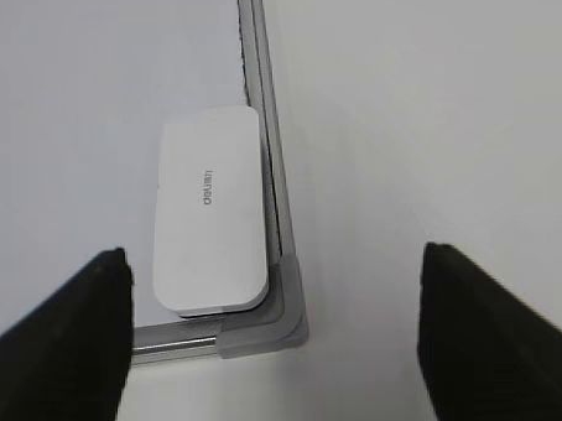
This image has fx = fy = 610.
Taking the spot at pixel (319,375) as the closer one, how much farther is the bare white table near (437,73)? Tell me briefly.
It's 4 inches farther away.
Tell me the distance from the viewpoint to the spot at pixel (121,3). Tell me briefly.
19 inches.
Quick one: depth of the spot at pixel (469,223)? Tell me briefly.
About 14 inches.
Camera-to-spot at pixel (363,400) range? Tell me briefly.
Its depth is about 12 inches.
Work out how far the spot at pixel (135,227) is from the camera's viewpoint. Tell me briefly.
The camera is 14 inches from the spot at pixel (135,227).
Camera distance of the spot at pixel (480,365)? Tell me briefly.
Estimated at 4 inches.
